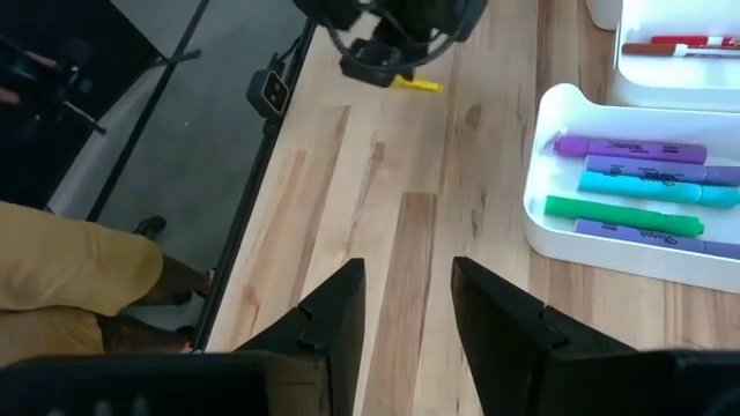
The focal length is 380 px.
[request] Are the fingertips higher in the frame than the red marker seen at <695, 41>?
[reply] no
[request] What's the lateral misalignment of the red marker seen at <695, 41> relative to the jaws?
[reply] right: 308 mm
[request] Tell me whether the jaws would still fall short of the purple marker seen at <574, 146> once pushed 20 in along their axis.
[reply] no
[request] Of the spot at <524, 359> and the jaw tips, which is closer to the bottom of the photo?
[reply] the spot at <524, 359>
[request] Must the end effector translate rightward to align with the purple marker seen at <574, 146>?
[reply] yes
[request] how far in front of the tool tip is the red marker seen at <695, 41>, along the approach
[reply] approximately 314 mm
